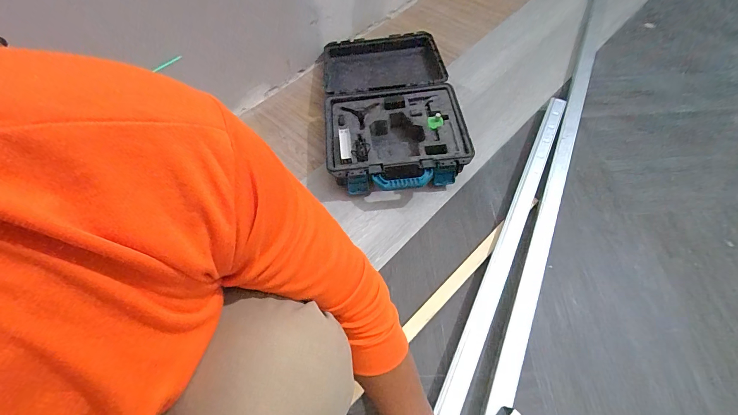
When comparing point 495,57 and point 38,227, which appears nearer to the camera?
point 38,227

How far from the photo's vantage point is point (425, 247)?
0.70m

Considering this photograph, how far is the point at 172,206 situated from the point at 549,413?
64.1 cm

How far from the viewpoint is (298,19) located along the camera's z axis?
1019mm

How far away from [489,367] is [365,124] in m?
0.59

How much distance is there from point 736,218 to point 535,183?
15.53 inches

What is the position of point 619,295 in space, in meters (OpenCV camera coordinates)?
(0.489, 0.173, 0.632)

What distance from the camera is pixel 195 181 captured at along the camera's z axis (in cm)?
18.3

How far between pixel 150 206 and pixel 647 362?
2.586 feet

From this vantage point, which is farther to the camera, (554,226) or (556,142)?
(556,142)

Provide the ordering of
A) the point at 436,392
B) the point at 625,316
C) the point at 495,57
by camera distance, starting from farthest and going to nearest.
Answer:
the point at 495,57, the point at 625,316, the point at 436,392

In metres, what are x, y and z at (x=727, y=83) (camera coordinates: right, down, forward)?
(0.949, -0.328, 0.855)

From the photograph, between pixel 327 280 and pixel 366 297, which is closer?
pixel 327 280

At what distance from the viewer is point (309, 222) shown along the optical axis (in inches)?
10.73

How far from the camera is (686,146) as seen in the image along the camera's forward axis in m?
0.78

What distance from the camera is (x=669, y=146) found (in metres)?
0.79

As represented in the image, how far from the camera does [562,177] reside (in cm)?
73.0

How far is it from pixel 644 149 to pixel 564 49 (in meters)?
0.41

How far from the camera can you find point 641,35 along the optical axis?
0.97m

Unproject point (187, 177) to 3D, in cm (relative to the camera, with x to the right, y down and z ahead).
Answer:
(-10.1, -1.7, 18.0)

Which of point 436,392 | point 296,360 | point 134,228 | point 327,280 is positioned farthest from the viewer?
point 436,392

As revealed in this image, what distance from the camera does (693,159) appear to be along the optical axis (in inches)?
29.80

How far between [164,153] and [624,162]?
0.94 m
